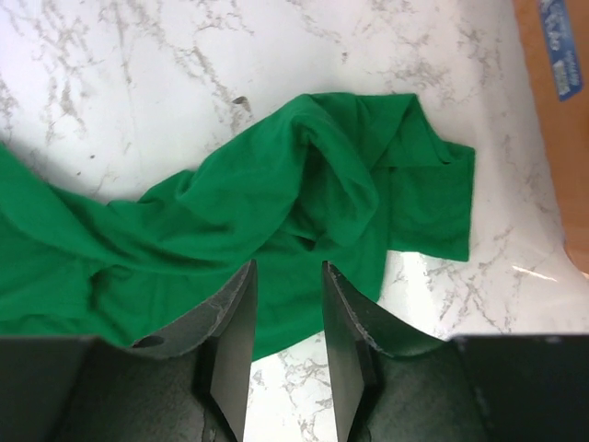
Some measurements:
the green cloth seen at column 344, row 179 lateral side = right
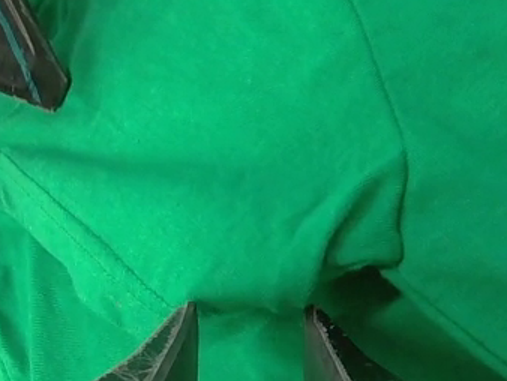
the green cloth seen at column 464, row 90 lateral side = right
